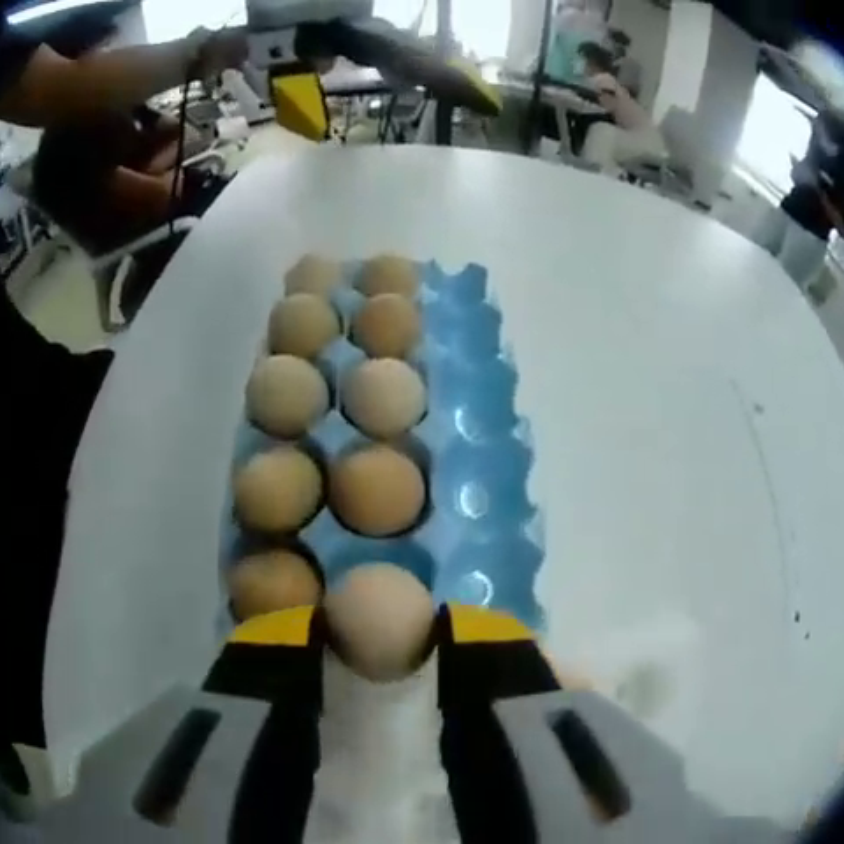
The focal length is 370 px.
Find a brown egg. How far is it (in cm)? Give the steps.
Location: (303, 326)
Endpoints: (269, 326), (340, 326)
Apparent span = 340 − 269 = 71 px
True span ≈ 3.8 cm
Distance from the camera = focal length × true span / apparent span = 370 × 3.8 / 71 = 19.8 cm
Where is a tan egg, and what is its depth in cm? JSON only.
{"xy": [378, 611], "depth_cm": 9.6}
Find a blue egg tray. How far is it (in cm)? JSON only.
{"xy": [475, 544], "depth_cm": 15.2}
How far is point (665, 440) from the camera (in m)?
0.199
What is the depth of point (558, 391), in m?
0.218
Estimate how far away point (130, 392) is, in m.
0.231
